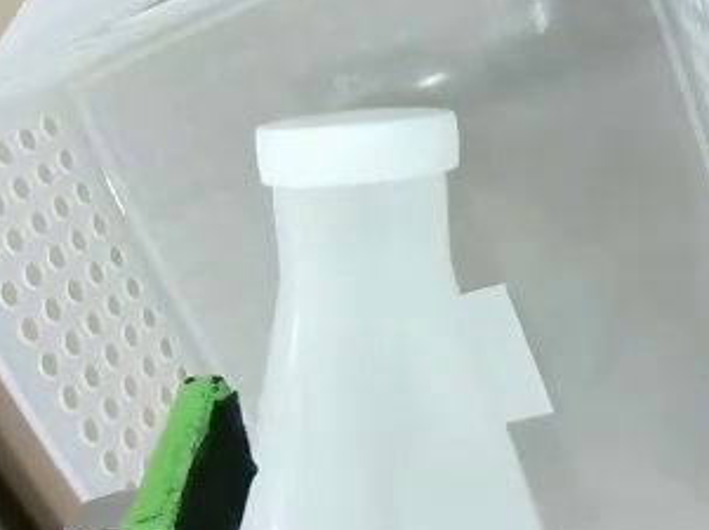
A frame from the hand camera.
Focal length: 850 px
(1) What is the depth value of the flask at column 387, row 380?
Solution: 0.213 metres
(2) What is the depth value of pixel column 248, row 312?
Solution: 0.288 metres
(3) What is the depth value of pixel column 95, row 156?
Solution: 0.274 metres
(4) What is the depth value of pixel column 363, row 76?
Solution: 0.241 metres
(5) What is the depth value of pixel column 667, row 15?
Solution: 0.210 metres
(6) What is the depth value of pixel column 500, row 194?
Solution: 0.246 metres
